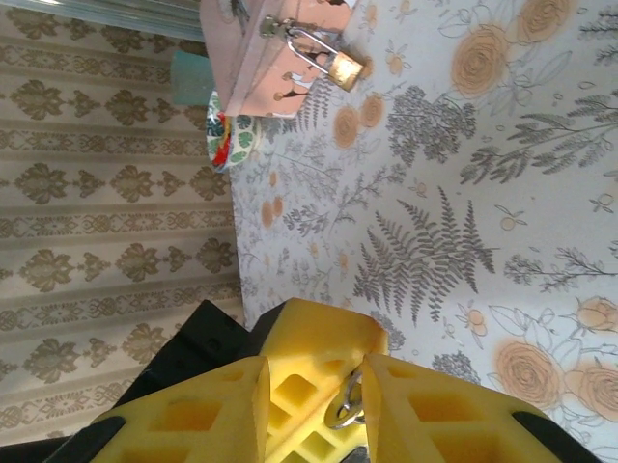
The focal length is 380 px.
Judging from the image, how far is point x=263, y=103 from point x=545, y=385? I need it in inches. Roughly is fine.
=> It comes to 14 inches.
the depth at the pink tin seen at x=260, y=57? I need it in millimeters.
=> Roughly 354 millimeters.
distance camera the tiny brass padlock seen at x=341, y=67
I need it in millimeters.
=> The depth is 330 millimeters.
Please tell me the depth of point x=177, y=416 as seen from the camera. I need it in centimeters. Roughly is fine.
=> 7 centimeters or so.
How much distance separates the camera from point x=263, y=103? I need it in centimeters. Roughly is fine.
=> The camera is 41 centimeters from point x=263, y=103.
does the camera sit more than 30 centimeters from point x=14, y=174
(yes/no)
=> Yes.
